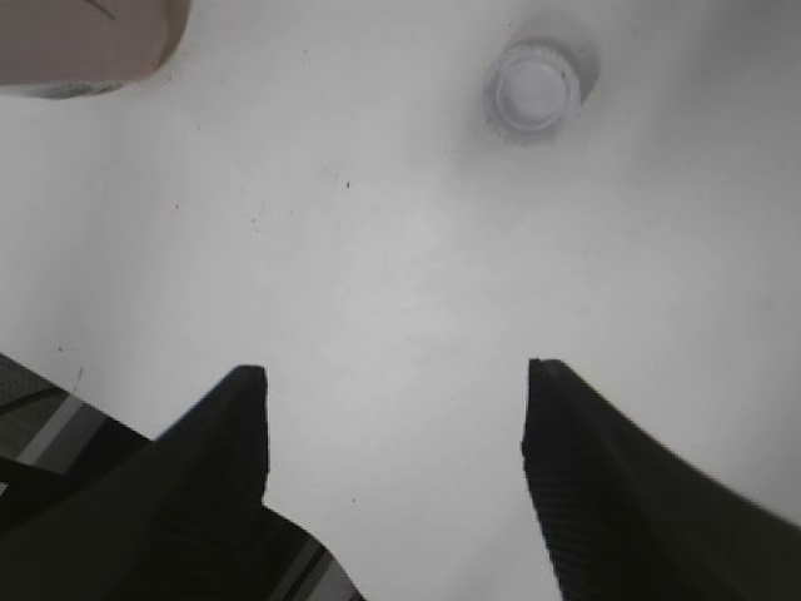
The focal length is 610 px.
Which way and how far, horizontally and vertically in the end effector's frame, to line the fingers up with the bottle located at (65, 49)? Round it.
Left: 9 cm; up: 6 cm.
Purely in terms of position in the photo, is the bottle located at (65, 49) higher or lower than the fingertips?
Higher.
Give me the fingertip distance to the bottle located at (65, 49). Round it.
14 cm.
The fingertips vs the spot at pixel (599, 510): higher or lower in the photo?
Higher.
